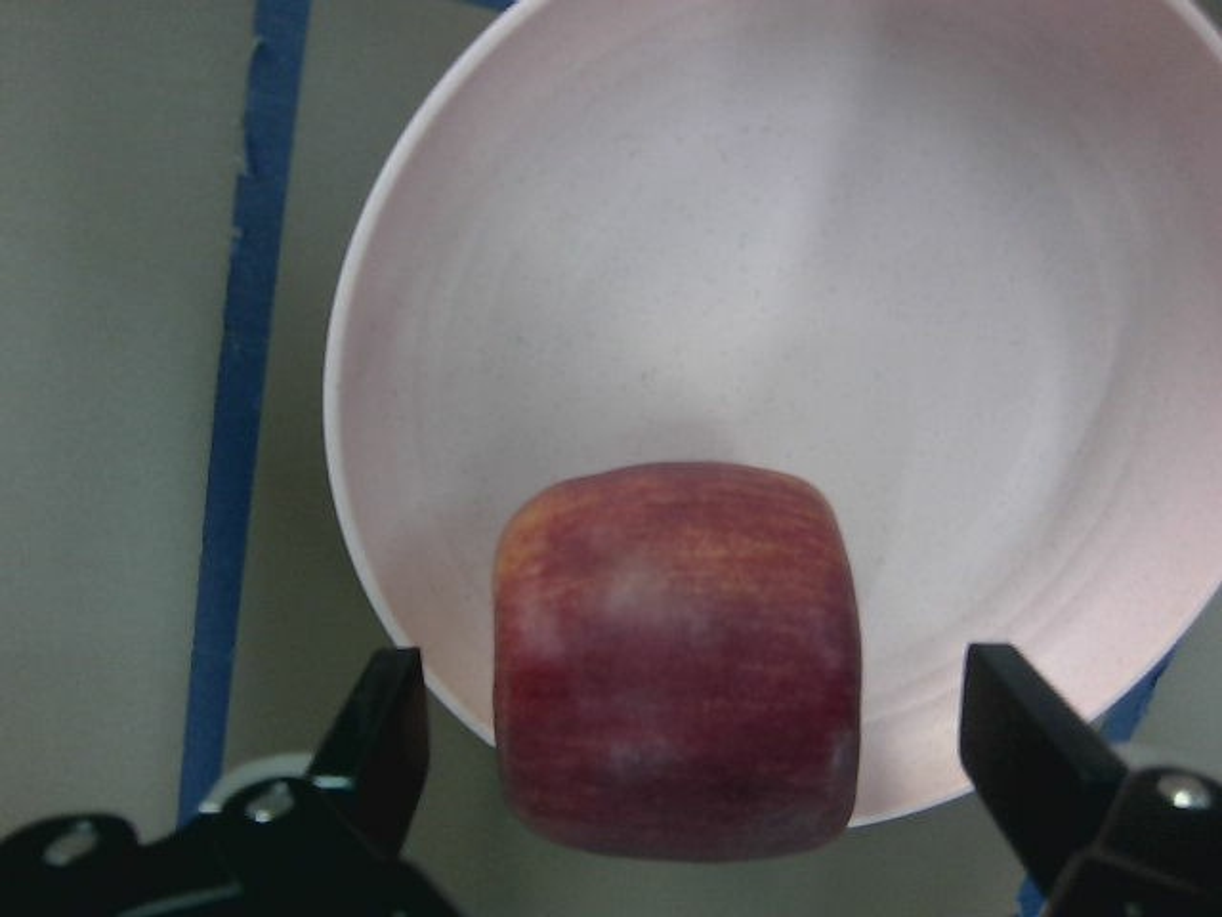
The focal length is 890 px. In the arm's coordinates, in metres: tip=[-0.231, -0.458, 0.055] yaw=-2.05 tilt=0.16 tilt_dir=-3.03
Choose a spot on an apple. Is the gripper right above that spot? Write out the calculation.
Apple: pixel (676, 682)
Where the gripper would land: (690, 671)
Gap right in the image ~ -0.005 m
Gap up in the image ~ 0.010 m
Image right, in the arm's axes = (cos(yaw), sin(yaw)) = (cos(-2.05), sin(-2.05)) = (-0.461, -0.887)
Image up, in the arm's axes = (-sin(yaw), cos(yaw)) = (0.887, -0.461)
Move = gap right * image right + gap up * image up = -0.005 * (-0.461, -0.887) + 0.010 * (0.887, -0.461) = (0.011, 0.000) m
Target = tip + move = (-0.231, -0.458) + (0.011, 0.000) = (-0.220, -0.458) m
Distance to move = sqrt(0.011**2 + 0.000**2) = 0.011 m
Lined up (within 0.02 m)? 0.011 < 0.02, so yes
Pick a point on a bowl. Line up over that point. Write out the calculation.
Bowl: pixel (875, 249)
Where the gripper would land: (690, 671)
Gap right in the image ~ 0.047 m
Gap up in the image ~ 0.066 m
Image right, in the arm's axes = (cos(yaw), sin(yaw)) = (cos(-2.05), sin(-2.05)) = (-0.461, -0.887)
Image up, in the arm's axes = (-sin(yaw), cos(yaw)) = (0.887, -0.461)
Move = gap right * image right + gap up * image up = 0.047 * (-0.461, -0.887) + 0.066 * (0.887, -0.461) = (0.037, -0.072) m
Target = tip + move = (-0.231, -0.458) + (0.037, -0.072) = (-0.194, -0.530) m
Distance to move = sqrt(0.037**2 + (-0.072)**2) = 0.081 m
Already lined up (within 0.02 m)? 0.081 >= 0.02, so no
